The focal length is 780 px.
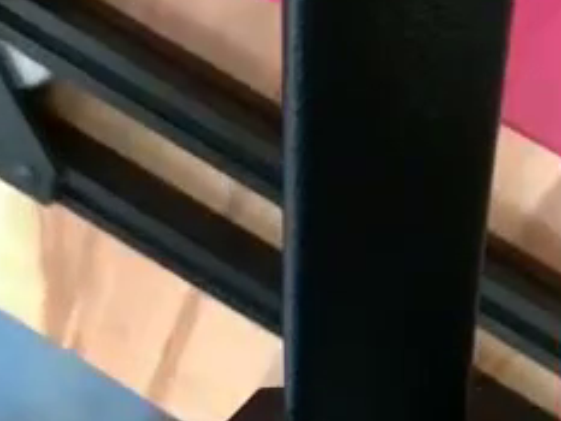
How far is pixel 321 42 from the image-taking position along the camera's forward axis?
0.073 meters

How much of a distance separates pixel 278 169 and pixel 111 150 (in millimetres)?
77

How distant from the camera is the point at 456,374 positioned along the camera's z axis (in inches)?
3.25

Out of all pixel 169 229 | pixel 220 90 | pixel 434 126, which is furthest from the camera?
pixel 169 229

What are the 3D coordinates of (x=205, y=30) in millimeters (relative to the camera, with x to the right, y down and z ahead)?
(-23, -55, 246)

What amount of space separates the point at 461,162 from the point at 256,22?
0.171 metres

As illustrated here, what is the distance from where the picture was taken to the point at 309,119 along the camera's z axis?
75 millimetres

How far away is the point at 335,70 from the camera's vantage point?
73 millimetres

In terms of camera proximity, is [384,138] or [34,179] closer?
[384,138]

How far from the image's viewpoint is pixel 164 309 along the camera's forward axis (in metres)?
0.328

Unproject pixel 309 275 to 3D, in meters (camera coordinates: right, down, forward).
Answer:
(0.003, 0.007, 0.079)

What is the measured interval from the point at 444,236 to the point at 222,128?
0.544 ft

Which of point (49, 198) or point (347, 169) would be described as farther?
point (49, 198)

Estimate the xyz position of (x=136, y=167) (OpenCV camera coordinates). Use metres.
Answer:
(-0.052, -0.015, 0.284)

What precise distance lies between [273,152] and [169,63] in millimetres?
44

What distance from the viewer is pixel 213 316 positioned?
1.041 feet

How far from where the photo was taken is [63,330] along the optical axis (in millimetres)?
367

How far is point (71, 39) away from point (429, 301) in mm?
192

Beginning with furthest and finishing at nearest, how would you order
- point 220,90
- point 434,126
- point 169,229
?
1. point 169,229
2. point 220,90
3. point 434,126

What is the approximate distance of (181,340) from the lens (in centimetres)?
33.5

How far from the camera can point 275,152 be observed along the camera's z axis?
9.31 inches

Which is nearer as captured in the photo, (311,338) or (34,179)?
(311,338)
